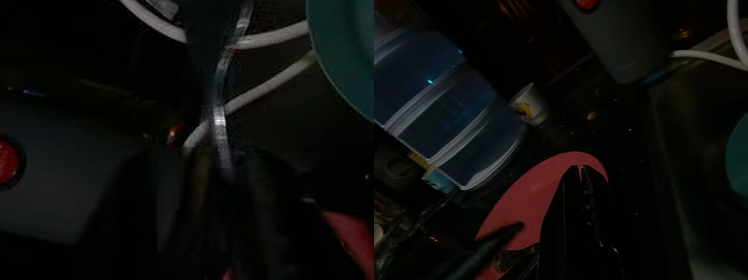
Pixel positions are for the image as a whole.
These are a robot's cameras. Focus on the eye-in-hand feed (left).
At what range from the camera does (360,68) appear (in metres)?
0.36

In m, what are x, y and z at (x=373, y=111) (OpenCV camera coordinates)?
(0.121, -0.019, 0.347)

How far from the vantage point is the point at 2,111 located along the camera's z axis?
0.45 metres

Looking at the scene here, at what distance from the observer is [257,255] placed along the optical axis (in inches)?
3.04

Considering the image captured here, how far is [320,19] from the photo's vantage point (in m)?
0.37

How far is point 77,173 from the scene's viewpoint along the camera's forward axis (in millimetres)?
447

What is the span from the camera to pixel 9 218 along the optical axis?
43.9cm

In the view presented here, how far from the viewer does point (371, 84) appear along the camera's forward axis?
35.9 cm

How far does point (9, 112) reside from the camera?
17.68 inches

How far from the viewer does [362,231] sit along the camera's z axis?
0.465ft

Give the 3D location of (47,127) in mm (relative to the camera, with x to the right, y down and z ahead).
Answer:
(-122, -12, 459)
